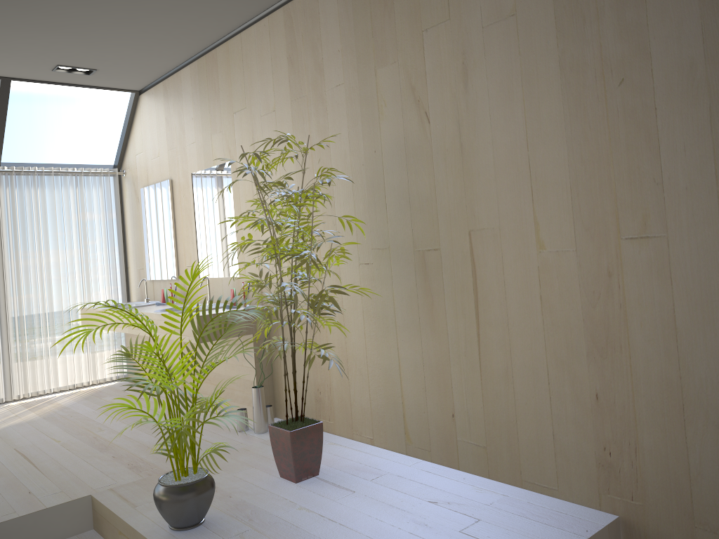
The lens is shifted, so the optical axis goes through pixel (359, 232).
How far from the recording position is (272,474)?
3.20m

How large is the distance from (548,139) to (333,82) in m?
1.50

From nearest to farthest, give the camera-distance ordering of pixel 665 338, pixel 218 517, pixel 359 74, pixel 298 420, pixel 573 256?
1. pixel 665 338
2. pixel 573 256
3. pixel 218 517
4. pixel 298 420
5. pixel 359 74

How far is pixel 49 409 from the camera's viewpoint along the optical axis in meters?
5.13

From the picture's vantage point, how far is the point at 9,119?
14.6 m

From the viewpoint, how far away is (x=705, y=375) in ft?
7.13

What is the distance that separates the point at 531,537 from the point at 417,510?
20.0 inches

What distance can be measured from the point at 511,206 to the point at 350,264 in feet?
3.82

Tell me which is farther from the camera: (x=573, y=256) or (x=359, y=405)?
(x=359, y=405)

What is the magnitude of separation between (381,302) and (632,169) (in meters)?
1.55

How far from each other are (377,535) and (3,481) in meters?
2.28

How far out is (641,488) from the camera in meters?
2.36

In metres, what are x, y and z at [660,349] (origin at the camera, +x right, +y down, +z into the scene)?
(1.11, 0.43, 2.29)

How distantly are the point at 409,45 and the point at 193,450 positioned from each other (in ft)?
7.18

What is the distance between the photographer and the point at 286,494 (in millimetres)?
2923

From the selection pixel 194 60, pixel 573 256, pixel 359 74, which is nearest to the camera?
pixel 573 256

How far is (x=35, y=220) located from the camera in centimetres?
571

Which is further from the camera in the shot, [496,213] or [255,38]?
[255,38]

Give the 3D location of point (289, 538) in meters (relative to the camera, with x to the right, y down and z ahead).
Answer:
(-0.28, 1.22, 2.47)

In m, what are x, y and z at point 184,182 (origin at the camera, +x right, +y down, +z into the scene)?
(-1.47, -0.41, 5.22)

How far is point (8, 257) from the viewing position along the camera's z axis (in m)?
5.51

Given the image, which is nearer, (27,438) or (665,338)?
(665,338)

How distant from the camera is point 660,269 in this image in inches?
89.5
